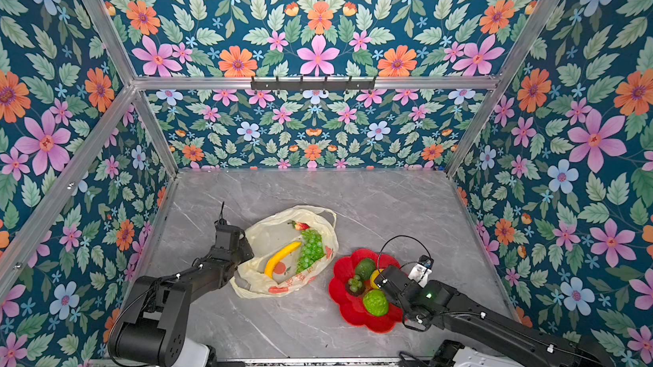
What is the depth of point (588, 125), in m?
0.685
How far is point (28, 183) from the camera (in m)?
0.616
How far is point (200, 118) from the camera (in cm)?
107.4
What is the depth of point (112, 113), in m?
0.841
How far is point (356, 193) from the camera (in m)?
1.157
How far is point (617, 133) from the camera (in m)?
0.622
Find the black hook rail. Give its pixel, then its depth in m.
(351, 85), 0.930 m
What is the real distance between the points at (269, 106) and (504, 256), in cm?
94.7
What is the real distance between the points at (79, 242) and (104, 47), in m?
0.560
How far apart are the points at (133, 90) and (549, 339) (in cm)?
119.2
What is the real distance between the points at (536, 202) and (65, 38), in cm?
132.1
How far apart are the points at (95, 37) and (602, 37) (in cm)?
125.5
